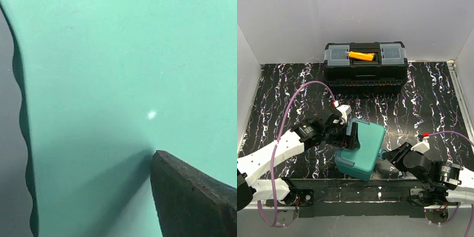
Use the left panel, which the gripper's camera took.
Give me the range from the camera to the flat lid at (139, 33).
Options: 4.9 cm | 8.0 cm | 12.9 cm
12.9 cm
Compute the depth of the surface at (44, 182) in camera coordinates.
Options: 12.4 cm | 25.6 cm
12.4 cm
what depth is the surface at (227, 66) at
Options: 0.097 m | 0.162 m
0.162 m
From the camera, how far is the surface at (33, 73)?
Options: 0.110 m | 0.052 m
0.110 m
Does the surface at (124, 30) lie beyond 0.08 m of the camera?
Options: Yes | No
Yes
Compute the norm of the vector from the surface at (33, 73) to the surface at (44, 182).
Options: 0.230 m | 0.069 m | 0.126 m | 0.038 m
0.038 m
